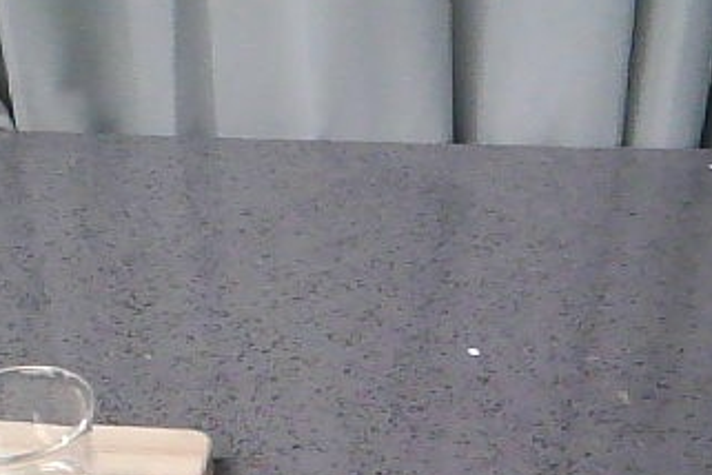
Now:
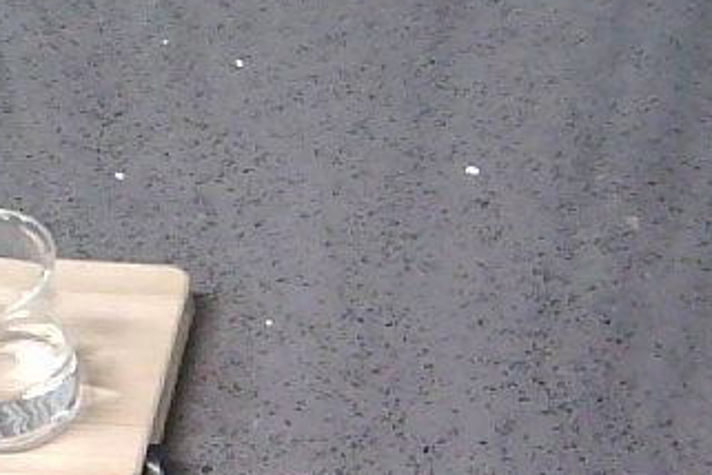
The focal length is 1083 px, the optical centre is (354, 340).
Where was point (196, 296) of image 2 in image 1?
[216, 460]
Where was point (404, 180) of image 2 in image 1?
[411, 360]
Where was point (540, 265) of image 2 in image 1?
[538, 433]
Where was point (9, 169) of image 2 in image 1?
[47, 351]
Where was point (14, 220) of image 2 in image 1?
[60, 377]
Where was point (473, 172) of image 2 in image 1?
[474, 353]
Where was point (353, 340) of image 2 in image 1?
out of view
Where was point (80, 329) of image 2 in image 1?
out of view
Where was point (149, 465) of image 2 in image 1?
out of view
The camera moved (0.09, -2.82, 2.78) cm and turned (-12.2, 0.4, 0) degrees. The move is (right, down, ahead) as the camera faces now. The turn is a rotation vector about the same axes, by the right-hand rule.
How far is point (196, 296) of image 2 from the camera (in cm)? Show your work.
Same point in image 1: (216, 460)
Lens distortion: small
Corrected for the turn = (216, 460) rotated by (12.2, -0.4, 0) degrees = (208, 229)
Parallax in y = 229 - 296 = -67 px
Pixels from centre = 229 - 340 = -111 px
Depth = (focal length * move down - pixels from centre * move ahead) / parallax = (1083 * (-2.82) - (-111) * 2.78) / (-67) = (-3054.06 - (-308.58)) / (-67) = -2745.48 / (-67) = 41.0 cm
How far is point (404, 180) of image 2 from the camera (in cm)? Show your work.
Same point in image 1: (411, 360)
Lens distortion: small
Corrected for the turn = (411, 360) rotated by (12.2, -0.4, 0) degrees = (404, 127)
Parallax in y = 127 - 180 = -53 px
Pixels from centre = 127 - 340 = -213 px
Depth = (focal length * move down - pixels from centre * move ahead) / parallax = (1083 * (-2.82) - (-213) * 2.78) / (-53) = (-3054.06 - (-592.14)) / (-53) = -2461.92 / (-53) = 46.5 cm
